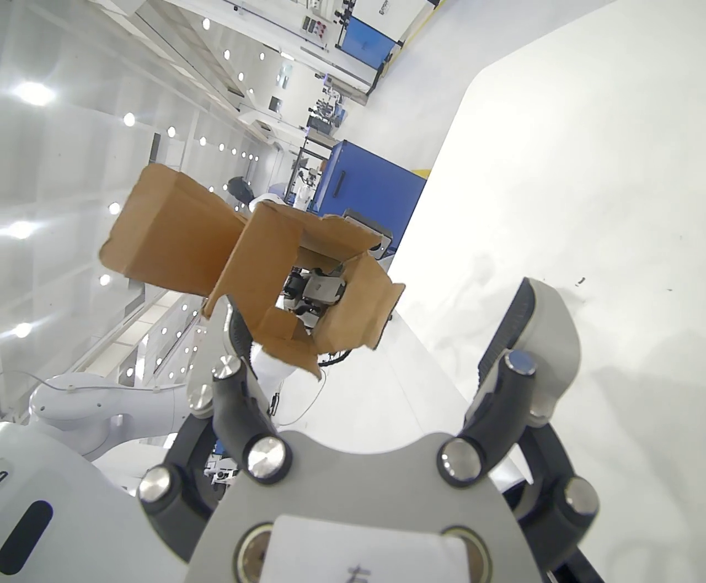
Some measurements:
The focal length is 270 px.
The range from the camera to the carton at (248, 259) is 7 in.
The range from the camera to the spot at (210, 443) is 3 in.
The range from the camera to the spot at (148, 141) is 176 in.
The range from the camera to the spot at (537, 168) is 15 in.
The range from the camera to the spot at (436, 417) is 55 in.
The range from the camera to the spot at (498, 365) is 3 in.
